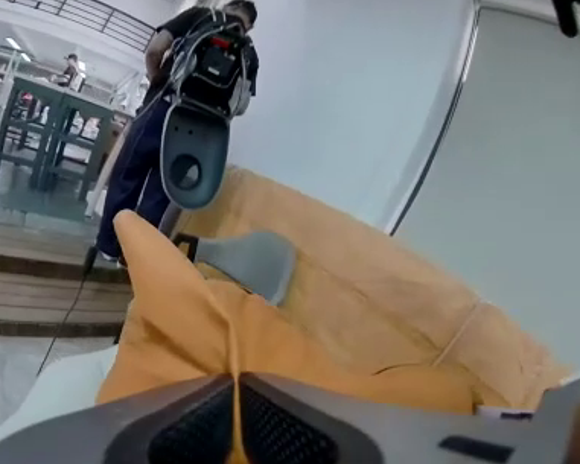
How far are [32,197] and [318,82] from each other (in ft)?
6.31

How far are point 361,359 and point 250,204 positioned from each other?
2.865 ft

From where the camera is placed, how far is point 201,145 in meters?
1.00

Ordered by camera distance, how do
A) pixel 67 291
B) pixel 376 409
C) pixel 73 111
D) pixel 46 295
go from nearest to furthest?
pixel 376 409
pixel 46 295
pixel 67 291
pixel 73 111

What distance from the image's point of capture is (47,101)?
3.043 ft

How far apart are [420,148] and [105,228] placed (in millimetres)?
1534

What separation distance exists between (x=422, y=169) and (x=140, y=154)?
4.251ft

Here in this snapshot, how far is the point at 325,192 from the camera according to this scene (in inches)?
40.97

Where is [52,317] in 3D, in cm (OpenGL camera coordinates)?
(-97.4, -34.5, -59.1)

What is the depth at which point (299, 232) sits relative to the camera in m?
1.01

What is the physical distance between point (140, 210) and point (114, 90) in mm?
6846

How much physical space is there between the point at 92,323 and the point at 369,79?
5.598ft

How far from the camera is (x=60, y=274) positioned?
2.521 feet

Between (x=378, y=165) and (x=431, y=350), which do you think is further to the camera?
(x=378, y=165)

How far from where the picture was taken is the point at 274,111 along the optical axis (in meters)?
1.32

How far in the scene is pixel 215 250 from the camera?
3.233 feet

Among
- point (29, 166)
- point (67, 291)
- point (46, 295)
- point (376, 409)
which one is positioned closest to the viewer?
point (376, 409)

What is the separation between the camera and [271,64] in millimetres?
1445

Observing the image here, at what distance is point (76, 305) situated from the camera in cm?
73.1

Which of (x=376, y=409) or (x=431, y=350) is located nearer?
(x=376, y=409)

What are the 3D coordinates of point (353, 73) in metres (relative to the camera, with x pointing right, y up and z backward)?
(0.348, 0.786, -1.074)

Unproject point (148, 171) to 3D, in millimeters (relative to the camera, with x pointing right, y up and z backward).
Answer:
(-706, 334, -1021)

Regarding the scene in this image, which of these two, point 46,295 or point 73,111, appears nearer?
point 46,295
